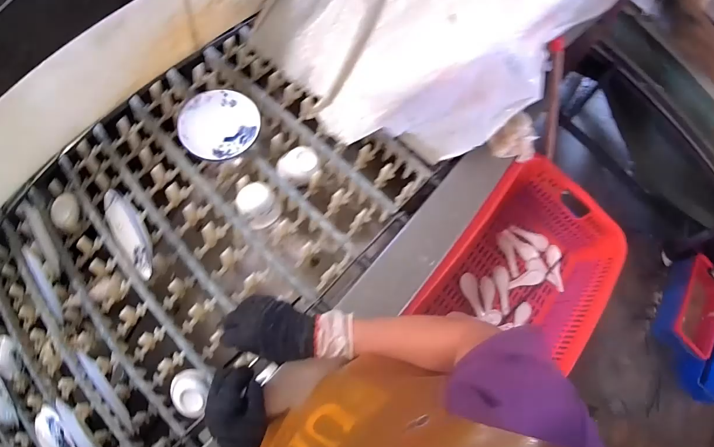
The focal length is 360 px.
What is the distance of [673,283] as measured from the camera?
1.447 meters

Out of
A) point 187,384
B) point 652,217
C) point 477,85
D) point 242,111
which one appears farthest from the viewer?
point 652,217

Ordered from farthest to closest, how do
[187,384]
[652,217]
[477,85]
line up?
[652,217], [477,85], [187,384]

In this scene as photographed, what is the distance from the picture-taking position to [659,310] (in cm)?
142.0

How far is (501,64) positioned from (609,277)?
555mm

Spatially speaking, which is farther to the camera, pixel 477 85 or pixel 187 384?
pixel 477 85

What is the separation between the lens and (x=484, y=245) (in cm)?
86.6

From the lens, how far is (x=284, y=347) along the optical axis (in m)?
0.438

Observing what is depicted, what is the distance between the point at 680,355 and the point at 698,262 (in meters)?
0.545

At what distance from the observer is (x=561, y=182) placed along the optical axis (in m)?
0.770

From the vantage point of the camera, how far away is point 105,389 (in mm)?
381

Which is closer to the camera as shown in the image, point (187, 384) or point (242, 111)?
point (187, 384)

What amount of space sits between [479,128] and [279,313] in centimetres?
44.4

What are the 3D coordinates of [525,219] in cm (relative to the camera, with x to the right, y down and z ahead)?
(43.3, -0.5, 86.1)

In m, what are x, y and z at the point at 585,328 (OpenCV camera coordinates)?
(0.486, 0.239, 0.642)

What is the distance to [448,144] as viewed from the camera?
62.4 cm

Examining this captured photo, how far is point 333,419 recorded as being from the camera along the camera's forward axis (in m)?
0.284

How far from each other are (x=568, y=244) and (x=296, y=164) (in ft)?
2.327

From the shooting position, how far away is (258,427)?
0.389 m

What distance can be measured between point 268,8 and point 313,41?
6.29 inches

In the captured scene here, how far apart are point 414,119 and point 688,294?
6.399 ft

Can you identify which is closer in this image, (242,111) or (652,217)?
(242,111)

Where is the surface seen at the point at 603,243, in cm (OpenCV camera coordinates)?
(60.3, 6.2, 73.7)
